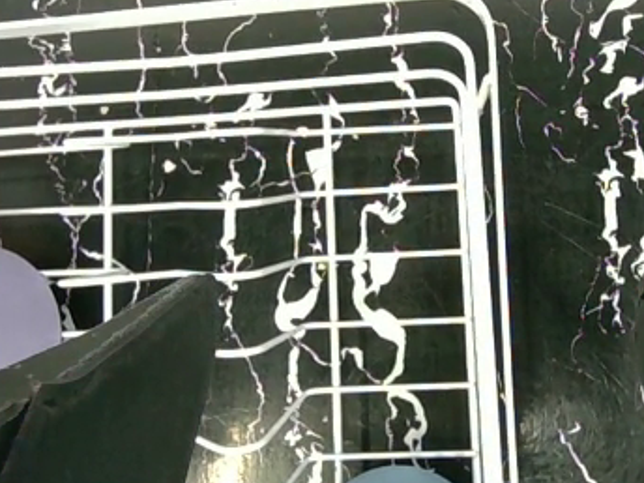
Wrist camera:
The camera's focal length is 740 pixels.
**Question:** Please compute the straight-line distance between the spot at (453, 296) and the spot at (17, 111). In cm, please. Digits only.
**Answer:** 25.3

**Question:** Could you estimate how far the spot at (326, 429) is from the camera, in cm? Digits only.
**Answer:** 36.1

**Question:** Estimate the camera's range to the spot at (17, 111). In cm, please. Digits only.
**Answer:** 41.5

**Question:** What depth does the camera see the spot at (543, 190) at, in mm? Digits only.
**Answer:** 348

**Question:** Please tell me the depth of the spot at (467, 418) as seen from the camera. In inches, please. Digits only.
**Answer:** 13.6

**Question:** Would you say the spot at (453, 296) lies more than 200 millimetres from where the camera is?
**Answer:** yes

